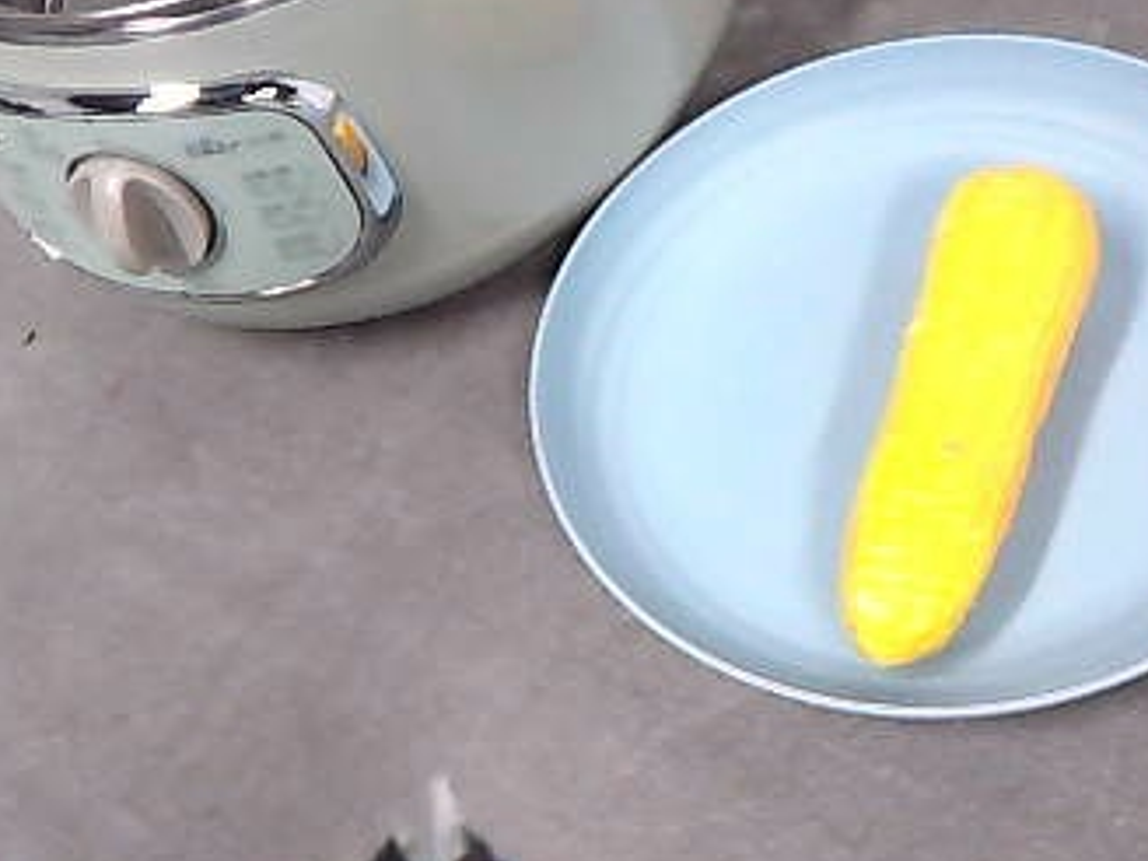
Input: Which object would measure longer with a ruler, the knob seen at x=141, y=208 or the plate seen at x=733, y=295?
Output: the plate
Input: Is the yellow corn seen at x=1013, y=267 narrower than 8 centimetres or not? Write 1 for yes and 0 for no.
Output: 1
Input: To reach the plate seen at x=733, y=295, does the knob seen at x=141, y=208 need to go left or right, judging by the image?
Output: right
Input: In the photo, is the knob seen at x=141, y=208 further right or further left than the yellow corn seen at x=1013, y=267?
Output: left
